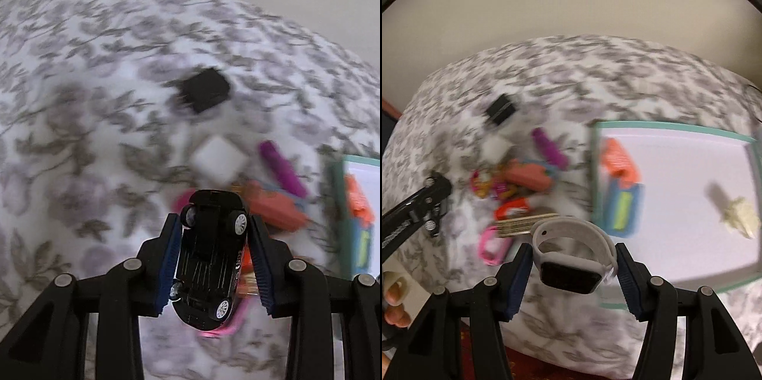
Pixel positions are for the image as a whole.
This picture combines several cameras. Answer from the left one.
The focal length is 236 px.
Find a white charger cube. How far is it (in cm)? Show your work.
Location: (219, 158)
Edge pixels: (199, 146), (236, 175)
Size in pixels = sqrt((236 - 199)**2 + (175 - 146)**2) = 47 px
True size ~ 4.5 cm
Depth = focal length * true size / size in pixels = 236 * 4.5 / 47 = 22.6 cm
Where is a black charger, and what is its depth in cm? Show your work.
Location: (206, 89)
Edge pixels: (181, 102), (226, 78)
Size in pixels = sqrt((226 - 181)**2 + (102 - 78)**2) = 51 px
True size ~ 6.0 cm
Depth = focal length * true size / size in pixels = 236 * 6.0 / 51 = 27.8 cm
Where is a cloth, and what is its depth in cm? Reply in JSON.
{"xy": [35, 118], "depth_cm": 22.3}
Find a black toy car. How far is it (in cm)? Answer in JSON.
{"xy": [210, 253], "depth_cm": 10.3}
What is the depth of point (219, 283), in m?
0.10
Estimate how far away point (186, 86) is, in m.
0.26
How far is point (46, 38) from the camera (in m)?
0.28
